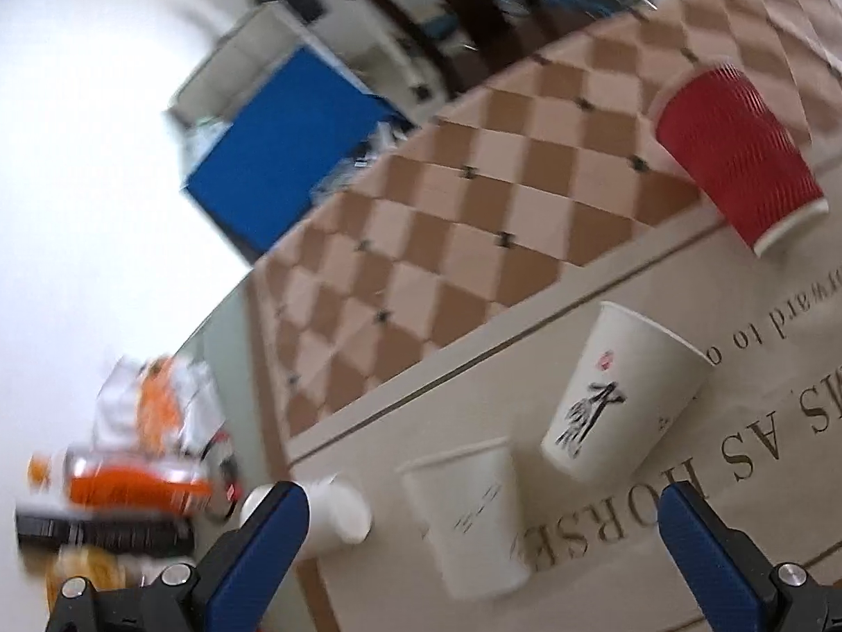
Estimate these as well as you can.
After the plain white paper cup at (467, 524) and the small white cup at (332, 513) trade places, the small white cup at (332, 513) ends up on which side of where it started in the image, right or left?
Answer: Right.
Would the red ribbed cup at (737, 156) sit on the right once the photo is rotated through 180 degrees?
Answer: No.
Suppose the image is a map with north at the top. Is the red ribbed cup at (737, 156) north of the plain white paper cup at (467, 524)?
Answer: Yes.
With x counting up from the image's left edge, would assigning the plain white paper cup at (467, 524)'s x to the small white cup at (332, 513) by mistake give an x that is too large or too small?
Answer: Too large.
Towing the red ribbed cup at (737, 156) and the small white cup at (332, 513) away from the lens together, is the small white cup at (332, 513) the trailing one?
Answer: No.
